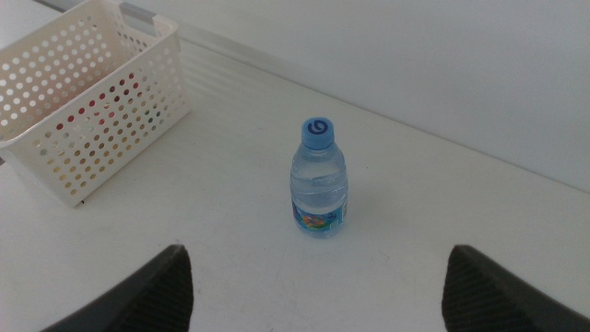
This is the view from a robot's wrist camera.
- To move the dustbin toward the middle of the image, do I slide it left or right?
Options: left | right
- right
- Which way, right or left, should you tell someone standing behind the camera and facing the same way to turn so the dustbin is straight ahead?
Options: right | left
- left
